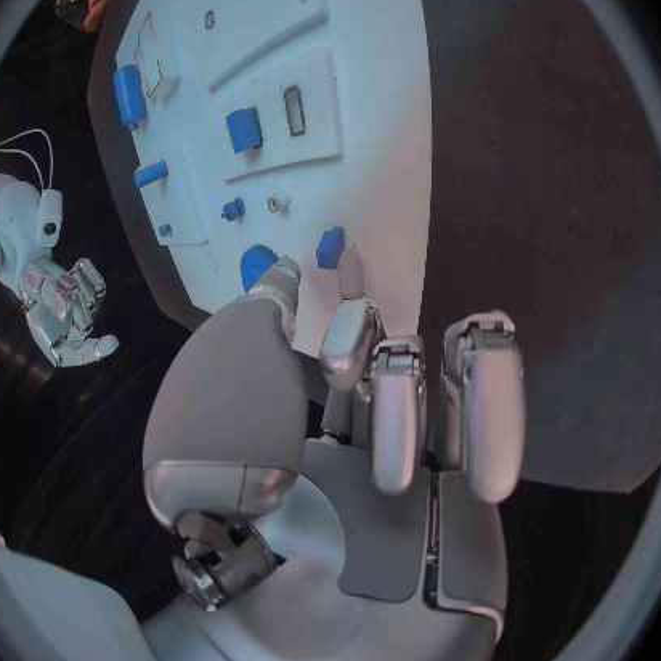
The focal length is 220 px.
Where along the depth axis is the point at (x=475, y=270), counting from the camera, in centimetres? The depth is 12.1 centimetres.
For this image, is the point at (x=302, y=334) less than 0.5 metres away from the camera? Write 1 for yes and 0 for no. 1
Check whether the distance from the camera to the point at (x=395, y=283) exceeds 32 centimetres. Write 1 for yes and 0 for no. 0
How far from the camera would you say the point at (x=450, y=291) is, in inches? Depth: 5.4 inches.
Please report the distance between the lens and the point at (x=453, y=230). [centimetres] The point at (x=453, y=230) sits about 11.5 centimetres away.
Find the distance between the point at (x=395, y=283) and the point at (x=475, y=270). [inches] 2.2 inches
